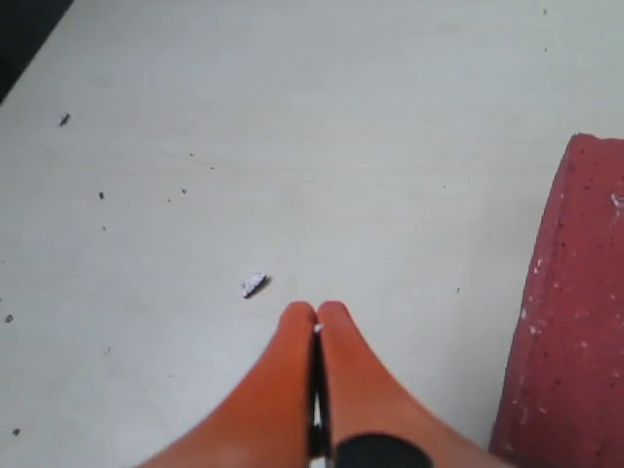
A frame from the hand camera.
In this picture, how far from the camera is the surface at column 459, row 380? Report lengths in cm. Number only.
19.9
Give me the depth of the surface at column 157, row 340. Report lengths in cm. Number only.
23.6
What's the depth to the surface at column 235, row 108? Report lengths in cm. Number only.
30.8
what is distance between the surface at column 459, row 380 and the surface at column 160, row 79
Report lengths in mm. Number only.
270
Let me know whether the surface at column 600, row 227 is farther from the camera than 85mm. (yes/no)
yes
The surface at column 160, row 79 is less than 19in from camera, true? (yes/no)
yes
